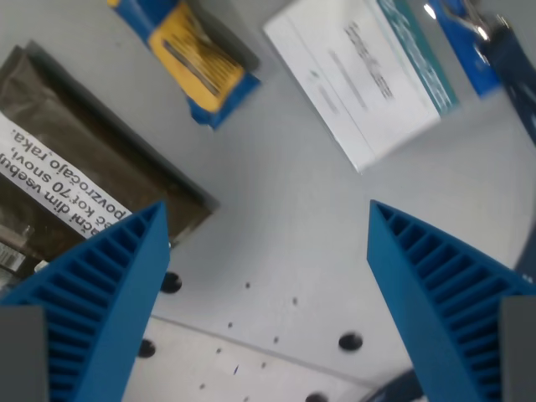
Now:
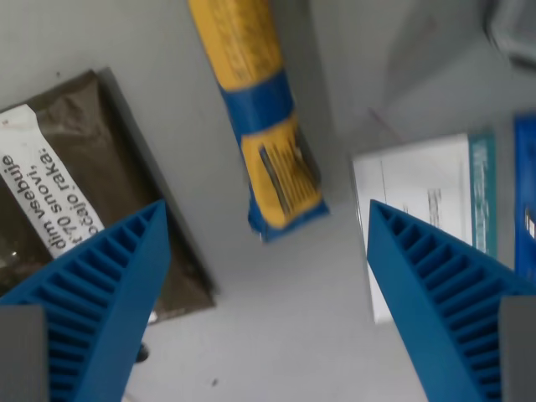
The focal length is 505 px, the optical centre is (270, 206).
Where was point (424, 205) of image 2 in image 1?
[346, 42]
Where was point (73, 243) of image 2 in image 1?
[74, 204]
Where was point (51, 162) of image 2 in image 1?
[24, 138]
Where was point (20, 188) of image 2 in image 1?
[13, 173]
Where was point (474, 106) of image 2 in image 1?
out of view
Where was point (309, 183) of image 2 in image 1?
[226, 61]
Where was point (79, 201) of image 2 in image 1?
[61, 164]
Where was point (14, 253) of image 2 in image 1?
[28, 226]
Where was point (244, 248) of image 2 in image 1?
[212, 151]
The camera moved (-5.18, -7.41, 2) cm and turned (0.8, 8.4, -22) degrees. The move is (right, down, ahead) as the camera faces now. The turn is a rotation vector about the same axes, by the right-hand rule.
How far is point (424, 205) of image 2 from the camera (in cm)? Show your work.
Match in image 1: (346, 42)
Lens distortion: small
Corrected for the turn = (346, 42) rotated by (-0.8, -8.4, 22) degrees = (326, 78)
Parallax in y = 78 - 205 = -127 px
Pixels from centre = 78 - 206 = -128 px
Depth = (focal length × move down - pixels from centre × move ahead) / parallax = (505 × (-7.41) - (-128) × 2) / (-127) = (-3742.05 - (-256)) / (-127) = -3486.05 / (-127) = 27.4 cm
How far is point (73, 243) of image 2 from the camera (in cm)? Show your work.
Match in image 1: (74, 204)
Lens distortion: small
Corrected for the turn = (74, 204) rotated by (-0.8, -8.4, 22) degrees = (0, 118)
Parallax in y = 118 - 243 = -125 px
Pixels from centre = 118 - 206 = -88 px
Depth = (focal length × move down - pixels from centre × move ahead) / parallax = (505 × (-7.41) - (-88) × 2) / (-125) = (-3742.05 - (-176)) / (-125) = -3566.05 / (-125) = 28.5 cm
